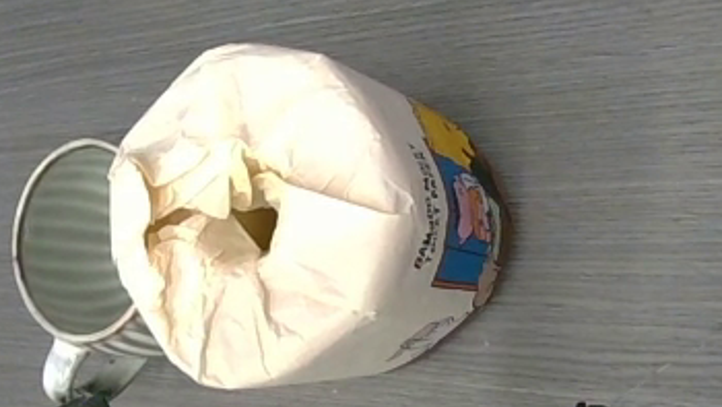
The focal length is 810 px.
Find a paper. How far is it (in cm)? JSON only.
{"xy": [312, 224], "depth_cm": 24.5}
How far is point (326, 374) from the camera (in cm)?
28.7
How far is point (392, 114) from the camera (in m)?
0.26
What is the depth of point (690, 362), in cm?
31.0
